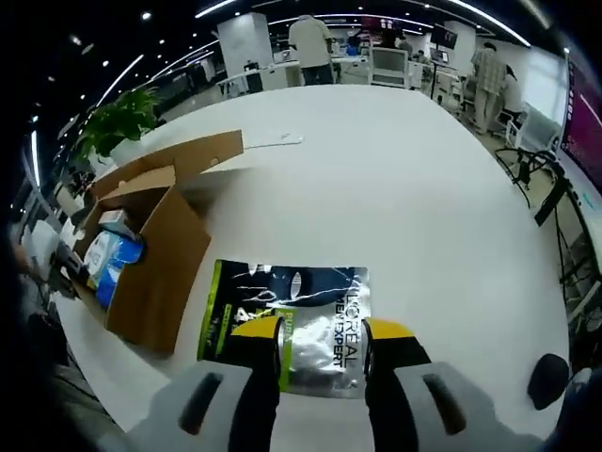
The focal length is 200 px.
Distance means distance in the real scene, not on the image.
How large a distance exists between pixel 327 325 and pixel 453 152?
394 millimetres

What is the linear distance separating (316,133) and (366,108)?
21.3 centimetres

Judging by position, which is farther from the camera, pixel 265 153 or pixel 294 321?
pixel 265 153

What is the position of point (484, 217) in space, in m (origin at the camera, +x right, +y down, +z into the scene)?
(0.239, -0.017, 0.208)

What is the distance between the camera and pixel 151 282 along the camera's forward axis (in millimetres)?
128

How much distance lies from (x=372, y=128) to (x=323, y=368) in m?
0.425

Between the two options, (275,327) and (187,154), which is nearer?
(275,327)

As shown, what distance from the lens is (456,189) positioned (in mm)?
245

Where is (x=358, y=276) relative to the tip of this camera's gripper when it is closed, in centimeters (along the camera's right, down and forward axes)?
(2.8, -1.2, 5.3)

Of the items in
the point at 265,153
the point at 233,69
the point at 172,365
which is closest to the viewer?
the point at 172,365

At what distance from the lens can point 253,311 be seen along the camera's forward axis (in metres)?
0.167

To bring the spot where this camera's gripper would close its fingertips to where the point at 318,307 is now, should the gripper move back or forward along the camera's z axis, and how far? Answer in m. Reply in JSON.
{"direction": "forward", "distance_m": 0.039}

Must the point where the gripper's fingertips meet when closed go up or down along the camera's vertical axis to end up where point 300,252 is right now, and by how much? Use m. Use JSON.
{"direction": "up", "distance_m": 0.032}

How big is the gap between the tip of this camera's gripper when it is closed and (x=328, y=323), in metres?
0.039

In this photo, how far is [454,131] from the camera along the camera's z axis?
0.380m

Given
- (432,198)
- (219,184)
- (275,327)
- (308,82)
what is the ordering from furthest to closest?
(308,82), (219,184), (432,198), (275,327)

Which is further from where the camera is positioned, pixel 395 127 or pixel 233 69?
pixel 233 69

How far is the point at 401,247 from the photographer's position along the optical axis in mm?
197

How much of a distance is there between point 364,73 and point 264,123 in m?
2.611

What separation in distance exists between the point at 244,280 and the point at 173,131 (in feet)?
2.879

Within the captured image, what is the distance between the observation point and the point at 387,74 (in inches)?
67.40

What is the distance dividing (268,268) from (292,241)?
40mm

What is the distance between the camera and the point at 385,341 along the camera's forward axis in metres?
0.080

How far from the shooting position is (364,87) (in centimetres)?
66.6

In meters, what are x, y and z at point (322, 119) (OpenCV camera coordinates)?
(0.012, -0.266, 0.423)

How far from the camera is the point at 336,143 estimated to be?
337 mm

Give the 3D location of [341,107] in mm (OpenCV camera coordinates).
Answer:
(68, -340, 474)
